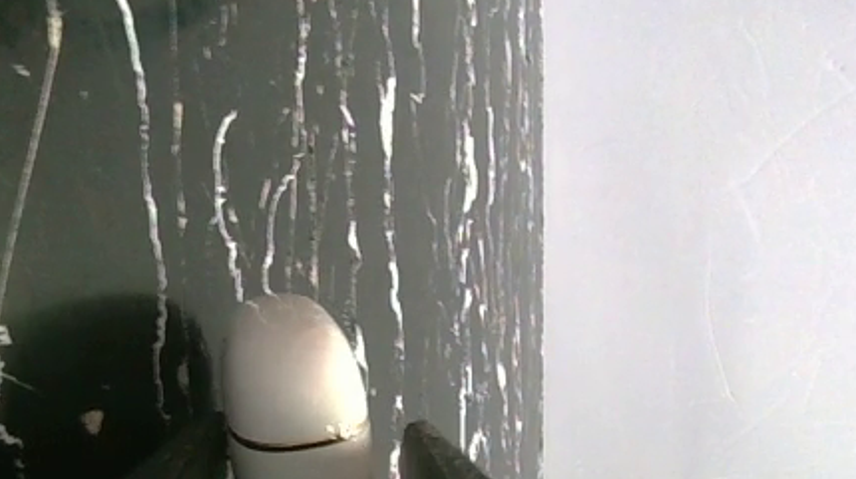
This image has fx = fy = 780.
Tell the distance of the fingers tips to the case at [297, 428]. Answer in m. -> About 0.033 m straight-line.
